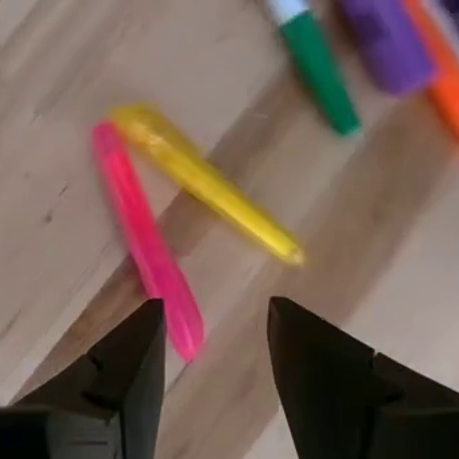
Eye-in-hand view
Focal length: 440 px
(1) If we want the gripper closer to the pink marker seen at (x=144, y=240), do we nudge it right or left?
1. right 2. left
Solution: 2
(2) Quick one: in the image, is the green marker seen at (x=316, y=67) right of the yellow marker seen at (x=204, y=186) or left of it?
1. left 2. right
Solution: 2
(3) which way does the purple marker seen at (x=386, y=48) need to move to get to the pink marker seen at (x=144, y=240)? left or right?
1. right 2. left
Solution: 2
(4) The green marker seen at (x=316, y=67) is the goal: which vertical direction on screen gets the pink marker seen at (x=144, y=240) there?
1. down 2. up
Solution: 2
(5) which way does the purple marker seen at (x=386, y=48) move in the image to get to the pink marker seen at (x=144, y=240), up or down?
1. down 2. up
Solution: 1
